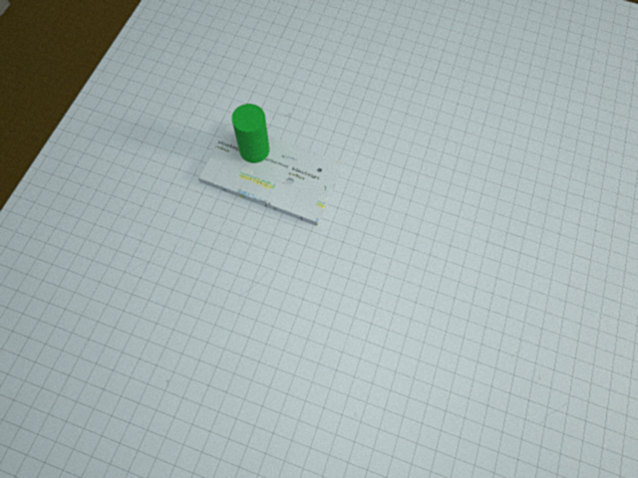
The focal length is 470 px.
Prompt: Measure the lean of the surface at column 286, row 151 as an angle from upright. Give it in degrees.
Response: 90°

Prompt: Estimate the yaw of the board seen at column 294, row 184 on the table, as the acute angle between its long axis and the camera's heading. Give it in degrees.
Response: 73°

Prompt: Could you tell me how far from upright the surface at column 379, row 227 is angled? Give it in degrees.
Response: 90°

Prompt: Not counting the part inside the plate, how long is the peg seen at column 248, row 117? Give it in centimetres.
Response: 5.0 cm

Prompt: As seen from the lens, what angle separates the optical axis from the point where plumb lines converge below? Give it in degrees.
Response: 21°

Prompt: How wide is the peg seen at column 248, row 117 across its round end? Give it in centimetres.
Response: 2.7 cm

